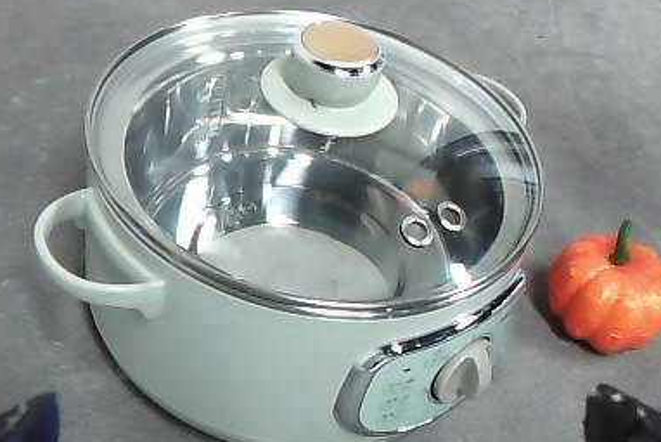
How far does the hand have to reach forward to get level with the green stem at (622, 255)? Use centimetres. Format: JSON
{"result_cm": 36.4}
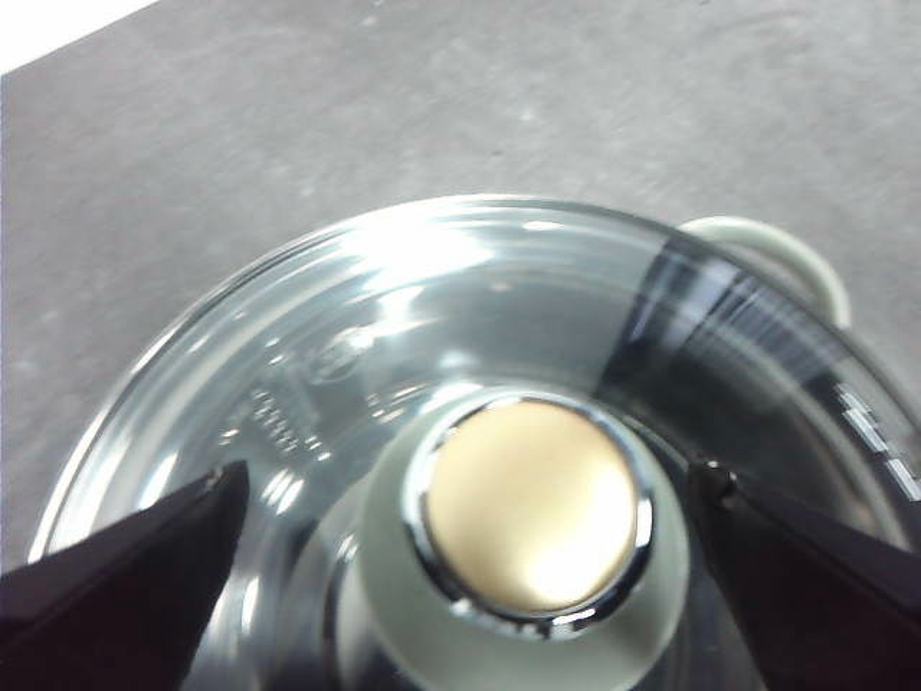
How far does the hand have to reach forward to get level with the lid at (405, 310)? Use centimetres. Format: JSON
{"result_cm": 10.1}
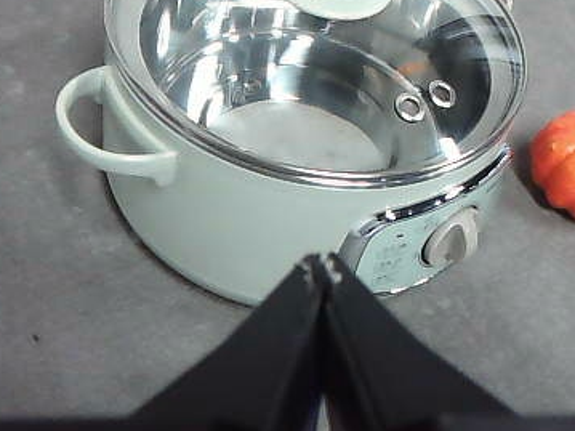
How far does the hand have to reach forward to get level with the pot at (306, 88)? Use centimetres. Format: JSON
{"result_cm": 39.1}
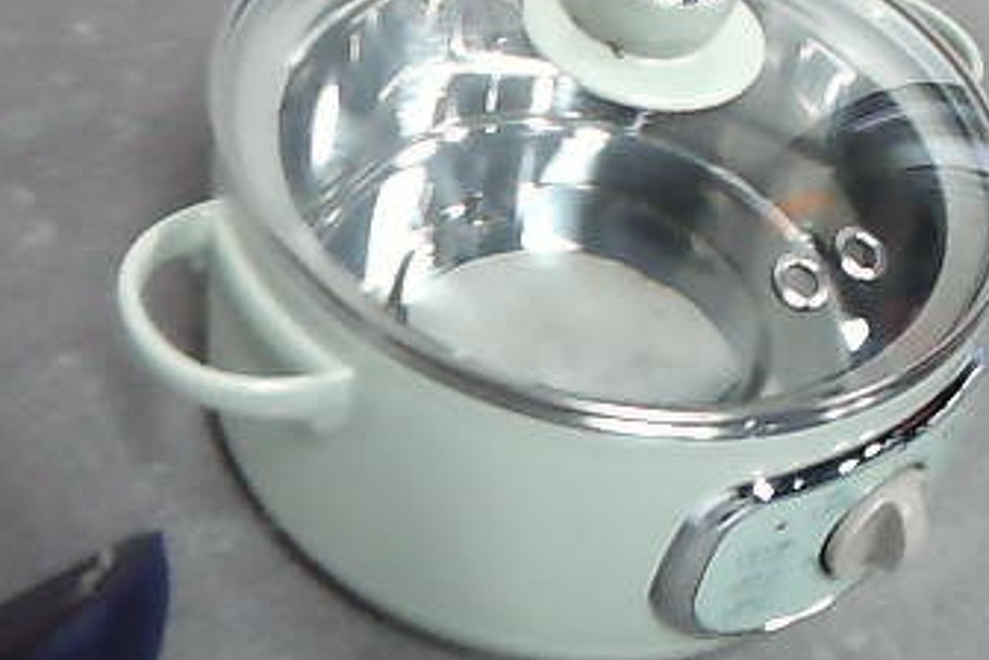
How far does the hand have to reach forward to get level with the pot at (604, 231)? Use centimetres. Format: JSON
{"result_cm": 37.4}
